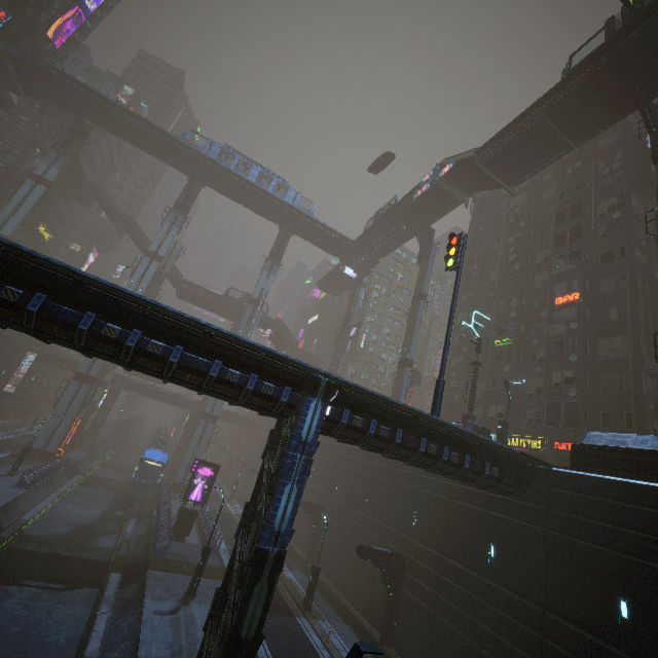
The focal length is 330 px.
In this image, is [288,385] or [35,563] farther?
[35,563]

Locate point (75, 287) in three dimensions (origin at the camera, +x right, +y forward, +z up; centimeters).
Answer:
(-761, 988, 125)

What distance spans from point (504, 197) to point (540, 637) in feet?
156

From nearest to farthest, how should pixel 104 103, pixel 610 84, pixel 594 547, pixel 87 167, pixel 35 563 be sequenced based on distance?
pixel 594 547
pixel 35 563
pixel 610 84
pixel 104 103
pixel 87 167

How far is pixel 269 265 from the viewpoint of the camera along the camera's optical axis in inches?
2101

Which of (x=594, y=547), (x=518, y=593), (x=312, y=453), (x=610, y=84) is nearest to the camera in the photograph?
(x=312, y=453)

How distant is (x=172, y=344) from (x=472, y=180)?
3573cm

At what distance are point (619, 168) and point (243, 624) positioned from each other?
45900mm

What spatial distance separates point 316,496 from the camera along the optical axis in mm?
35375

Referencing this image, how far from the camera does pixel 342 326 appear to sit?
187ft

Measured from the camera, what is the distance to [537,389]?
1214 inches

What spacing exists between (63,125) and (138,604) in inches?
2323

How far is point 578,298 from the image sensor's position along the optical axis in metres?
29.1

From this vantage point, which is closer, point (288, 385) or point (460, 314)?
point (288, 385)

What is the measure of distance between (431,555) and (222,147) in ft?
175

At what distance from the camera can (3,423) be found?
168ft

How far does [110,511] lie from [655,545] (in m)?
39.2

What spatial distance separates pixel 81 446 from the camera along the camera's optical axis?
51906 millimetres

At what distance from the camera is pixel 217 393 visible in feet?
38.9

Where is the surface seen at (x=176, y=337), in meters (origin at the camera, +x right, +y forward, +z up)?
(-5.07, 10.93, -0.29)

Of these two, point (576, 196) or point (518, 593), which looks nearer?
point (518, 593)

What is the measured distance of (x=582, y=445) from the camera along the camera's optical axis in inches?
631

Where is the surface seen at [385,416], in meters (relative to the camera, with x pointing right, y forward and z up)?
(2.34, 13.71, -3.66)
